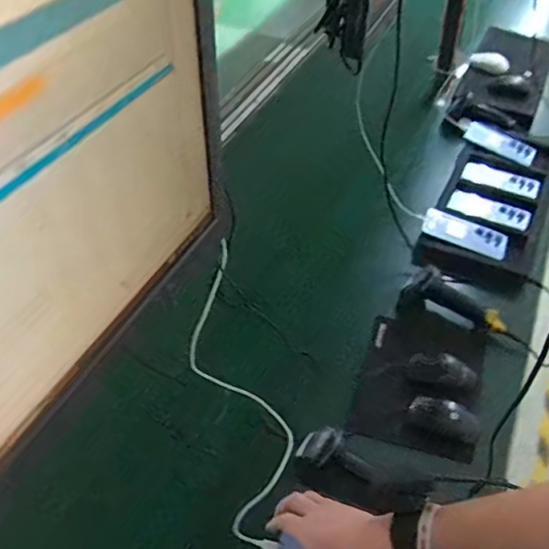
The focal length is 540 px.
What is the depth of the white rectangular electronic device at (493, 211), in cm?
115.7
